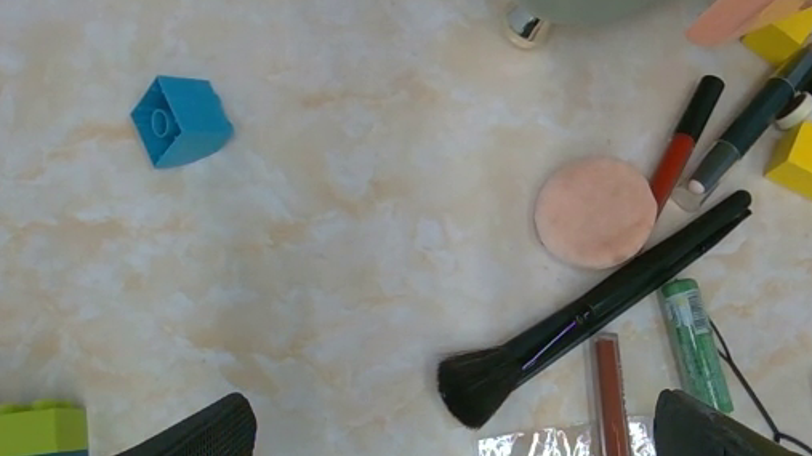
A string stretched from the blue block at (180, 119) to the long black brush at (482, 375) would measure 184 millimeters.
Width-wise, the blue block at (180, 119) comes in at 42 millimeters.
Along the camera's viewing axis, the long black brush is 327 millimeters out.
